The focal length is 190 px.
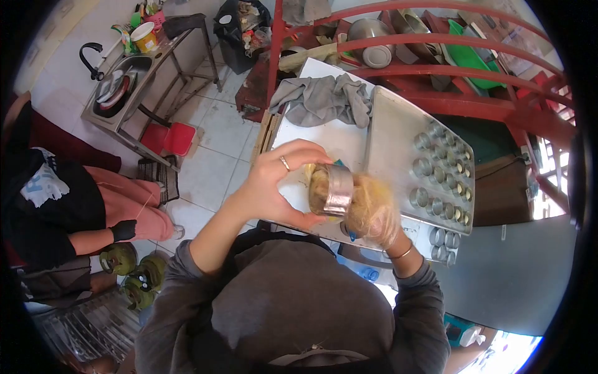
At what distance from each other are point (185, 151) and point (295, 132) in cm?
91.6

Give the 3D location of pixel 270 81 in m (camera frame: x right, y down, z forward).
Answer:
(-0.101, -0.486, 0.830)

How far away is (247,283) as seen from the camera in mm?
196

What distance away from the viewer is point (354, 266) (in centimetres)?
82.8

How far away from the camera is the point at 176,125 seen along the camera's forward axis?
42.52 inches

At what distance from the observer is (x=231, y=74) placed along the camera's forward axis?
137.7cm

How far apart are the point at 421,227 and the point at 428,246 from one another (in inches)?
3.37

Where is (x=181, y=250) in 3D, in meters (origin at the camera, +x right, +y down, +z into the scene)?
(-0.178, 0.110, 0.258)

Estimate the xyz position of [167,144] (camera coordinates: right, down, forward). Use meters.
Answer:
(-0.825, -0.248, 1.059)

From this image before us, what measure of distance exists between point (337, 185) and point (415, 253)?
0.22 m

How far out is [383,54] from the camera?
53.4 centimetres

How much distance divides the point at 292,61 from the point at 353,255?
769 millimetres

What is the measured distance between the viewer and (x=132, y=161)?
40.52 inches

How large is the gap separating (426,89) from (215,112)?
1.39m

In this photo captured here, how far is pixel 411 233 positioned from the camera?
49.9 centimetres

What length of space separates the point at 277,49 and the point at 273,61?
8.4cm

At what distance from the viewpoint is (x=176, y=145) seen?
1067 mm

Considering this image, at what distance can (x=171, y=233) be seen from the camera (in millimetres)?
1045
